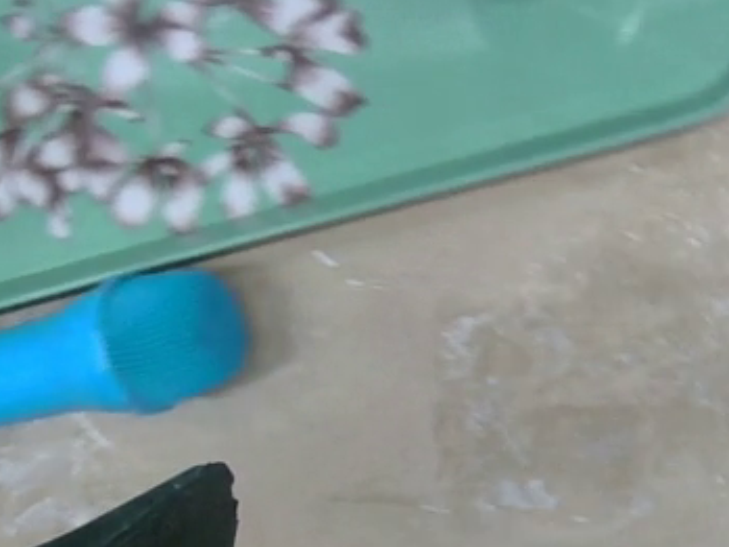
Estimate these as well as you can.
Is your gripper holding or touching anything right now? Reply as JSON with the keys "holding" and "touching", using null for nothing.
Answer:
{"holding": null, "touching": null}
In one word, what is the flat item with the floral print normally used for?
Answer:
Serving
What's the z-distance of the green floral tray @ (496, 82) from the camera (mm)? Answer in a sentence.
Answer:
The image puts the green floral tray @ (496, 82) at a depth of 318 mm.
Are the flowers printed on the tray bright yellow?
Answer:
No, they're white and brownish.
